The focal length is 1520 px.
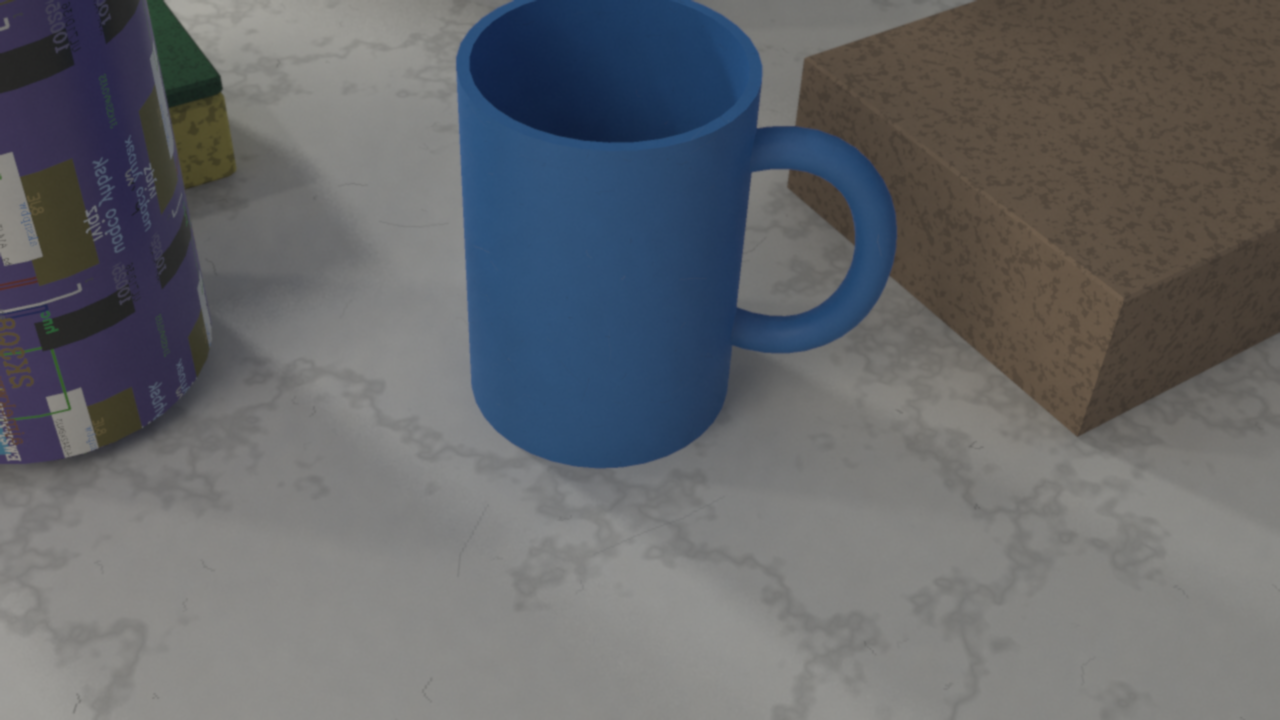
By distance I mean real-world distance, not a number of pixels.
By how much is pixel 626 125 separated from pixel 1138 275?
13.4 centimetres

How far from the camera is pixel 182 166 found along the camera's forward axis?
0.455 m

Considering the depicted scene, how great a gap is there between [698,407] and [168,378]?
0.134 metres

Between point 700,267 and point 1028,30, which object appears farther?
point 1028,30

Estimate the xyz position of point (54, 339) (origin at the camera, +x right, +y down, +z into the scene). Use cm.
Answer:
(-13.5, -0.5, 34.9)

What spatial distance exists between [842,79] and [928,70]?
2.6 cm

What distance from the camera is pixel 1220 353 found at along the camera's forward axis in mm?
419

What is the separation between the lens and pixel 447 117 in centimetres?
49.7

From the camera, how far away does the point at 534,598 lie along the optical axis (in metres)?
0.355

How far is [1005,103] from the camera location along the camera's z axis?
42.9cm

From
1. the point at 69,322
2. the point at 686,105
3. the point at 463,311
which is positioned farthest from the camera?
the point at 463,311

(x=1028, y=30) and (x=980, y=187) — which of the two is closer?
(x=980, y=187)

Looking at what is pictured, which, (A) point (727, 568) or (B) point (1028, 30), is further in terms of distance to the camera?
(B) point (1028, 30)

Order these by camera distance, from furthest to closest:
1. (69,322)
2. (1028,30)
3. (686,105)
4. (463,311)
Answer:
(1028,30) → (463,311) → (686,105) → (69,322)

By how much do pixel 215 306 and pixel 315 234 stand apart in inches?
1.59

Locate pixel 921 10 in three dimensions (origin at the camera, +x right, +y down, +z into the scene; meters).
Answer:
(0.104, -0.129, 0.560)

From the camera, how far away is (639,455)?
38.5 centimetres

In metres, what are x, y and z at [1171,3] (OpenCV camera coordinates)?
(0.166, -0.111, 0.474)

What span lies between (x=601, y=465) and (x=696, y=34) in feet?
0.359

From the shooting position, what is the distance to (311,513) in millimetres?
371

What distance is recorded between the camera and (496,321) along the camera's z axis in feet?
1.202

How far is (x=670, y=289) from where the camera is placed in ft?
1.148

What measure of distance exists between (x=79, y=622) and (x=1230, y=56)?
35.5cm
